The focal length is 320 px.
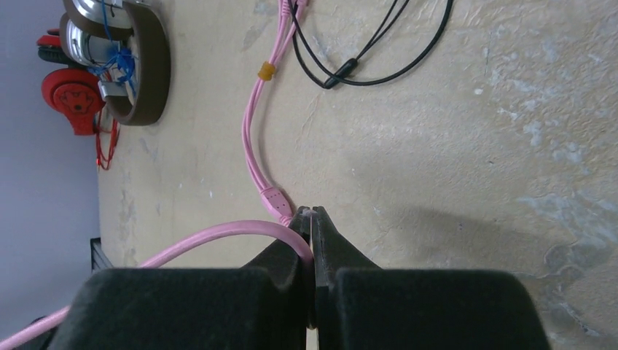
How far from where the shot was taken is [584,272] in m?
0.117

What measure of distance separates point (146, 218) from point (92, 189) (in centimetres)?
34.2

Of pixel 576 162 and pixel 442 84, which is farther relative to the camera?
pixel 442 84

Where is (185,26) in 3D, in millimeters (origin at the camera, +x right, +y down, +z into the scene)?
(-134, -159, 325)

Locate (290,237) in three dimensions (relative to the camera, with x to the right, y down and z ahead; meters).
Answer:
(-0.008, 0.018, 0.101)

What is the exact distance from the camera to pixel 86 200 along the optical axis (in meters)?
0.689

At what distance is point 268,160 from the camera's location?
244mm

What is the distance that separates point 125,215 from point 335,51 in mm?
492

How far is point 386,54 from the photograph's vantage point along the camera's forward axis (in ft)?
0.548

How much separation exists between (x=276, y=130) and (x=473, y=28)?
0.142 metres

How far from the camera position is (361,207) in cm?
18.6

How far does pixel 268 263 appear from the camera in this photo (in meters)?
0.081

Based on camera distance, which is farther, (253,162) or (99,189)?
(99,189)

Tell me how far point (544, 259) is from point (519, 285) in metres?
0.116

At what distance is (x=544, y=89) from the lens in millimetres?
121

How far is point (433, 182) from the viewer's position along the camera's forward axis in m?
0.155

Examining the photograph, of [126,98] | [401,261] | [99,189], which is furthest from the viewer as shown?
[99,189]
